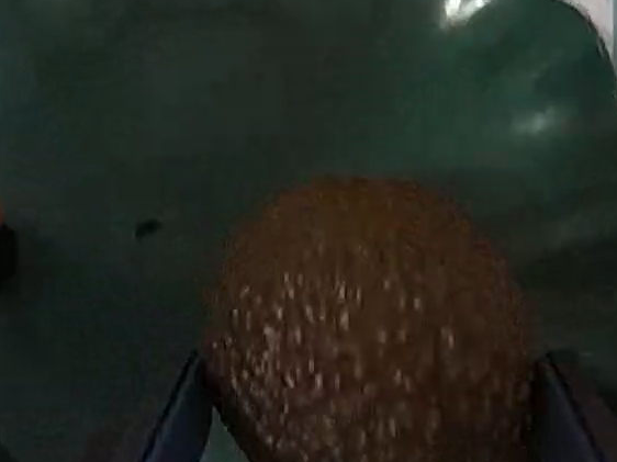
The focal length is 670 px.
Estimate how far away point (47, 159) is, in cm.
17.9
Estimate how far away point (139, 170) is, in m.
0.17
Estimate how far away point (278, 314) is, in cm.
10.2
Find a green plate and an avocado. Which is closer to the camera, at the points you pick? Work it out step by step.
Green plate: pixel (200, 43), depth ≈ 18.8 cm
Avocado: pixel (370, 335), depth ≈ 9.8 cm
Comparison: 9.8 < 18.8
Answer: avocado
